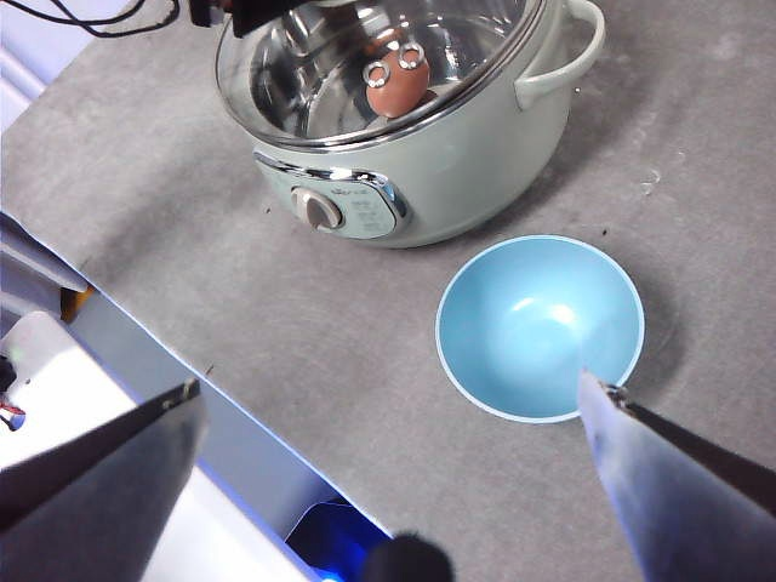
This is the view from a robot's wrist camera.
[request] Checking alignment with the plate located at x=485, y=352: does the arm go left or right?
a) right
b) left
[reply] a) right
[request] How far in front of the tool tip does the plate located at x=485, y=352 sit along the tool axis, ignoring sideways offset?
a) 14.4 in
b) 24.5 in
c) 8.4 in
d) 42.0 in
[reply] c) 8.4 in
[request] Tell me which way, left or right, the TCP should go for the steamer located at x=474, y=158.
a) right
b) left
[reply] a) right
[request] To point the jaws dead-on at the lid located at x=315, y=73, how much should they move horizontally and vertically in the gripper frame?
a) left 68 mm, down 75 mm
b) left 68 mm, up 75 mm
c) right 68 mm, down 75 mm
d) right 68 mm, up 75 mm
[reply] b) left 68 mm, up 75 mm
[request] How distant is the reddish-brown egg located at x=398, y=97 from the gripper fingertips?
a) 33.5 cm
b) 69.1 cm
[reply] a) 33.5 cm
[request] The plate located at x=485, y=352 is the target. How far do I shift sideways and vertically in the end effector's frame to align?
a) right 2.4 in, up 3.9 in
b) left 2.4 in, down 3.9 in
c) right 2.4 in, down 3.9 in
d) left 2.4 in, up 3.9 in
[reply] c) right 2.4 in, down 3.9 in
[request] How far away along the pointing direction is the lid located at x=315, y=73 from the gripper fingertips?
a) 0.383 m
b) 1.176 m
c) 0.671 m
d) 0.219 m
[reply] a) 0.383 m
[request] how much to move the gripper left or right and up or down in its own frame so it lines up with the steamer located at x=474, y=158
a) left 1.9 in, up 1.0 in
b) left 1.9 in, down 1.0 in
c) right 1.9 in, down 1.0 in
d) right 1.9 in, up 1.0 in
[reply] d) right 1.9 in, up 1.0 in
